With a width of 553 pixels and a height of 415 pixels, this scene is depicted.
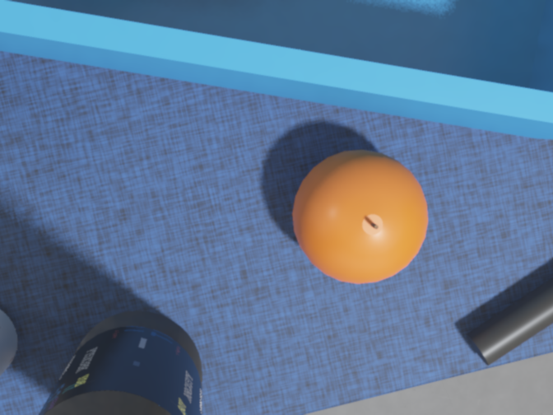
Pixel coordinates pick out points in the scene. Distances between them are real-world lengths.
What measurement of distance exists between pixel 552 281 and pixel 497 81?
14.0 cm

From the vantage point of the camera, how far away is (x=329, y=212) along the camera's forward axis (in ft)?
1.47

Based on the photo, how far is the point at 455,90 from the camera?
0.34 m

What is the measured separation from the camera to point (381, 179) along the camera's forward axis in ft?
1.47

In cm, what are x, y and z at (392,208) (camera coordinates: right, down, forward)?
(6.7, 0.1, 44.5)

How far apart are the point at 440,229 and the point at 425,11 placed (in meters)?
0.15

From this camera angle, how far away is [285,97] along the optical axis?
507 millimetres

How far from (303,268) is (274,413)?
104 millimetres

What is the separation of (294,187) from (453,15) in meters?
0.15

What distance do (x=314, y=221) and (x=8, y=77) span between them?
8.65 inches

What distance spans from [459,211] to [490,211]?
0.070ft

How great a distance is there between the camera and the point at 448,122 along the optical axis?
0.49 metres

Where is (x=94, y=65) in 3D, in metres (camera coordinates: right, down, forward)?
(-0.116, -0.090, 0.484)

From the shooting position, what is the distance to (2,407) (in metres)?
0.51

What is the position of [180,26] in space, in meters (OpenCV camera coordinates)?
(-0.062, -0.117, 0.493)

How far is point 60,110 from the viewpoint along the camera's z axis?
0.49 metres

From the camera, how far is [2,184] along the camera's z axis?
0.50 meters

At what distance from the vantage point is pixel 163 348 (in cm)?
44.8
